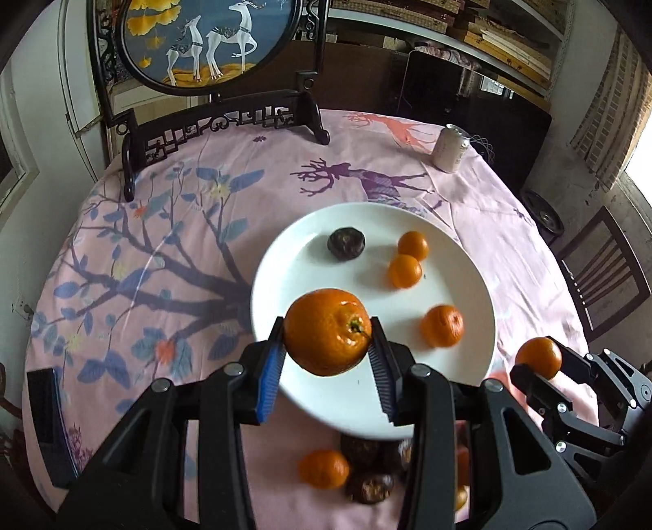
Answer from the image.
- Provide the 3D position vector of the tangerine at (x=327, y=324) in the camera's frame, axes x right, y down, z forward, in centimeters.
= (0.0, 2.6, 9.6)
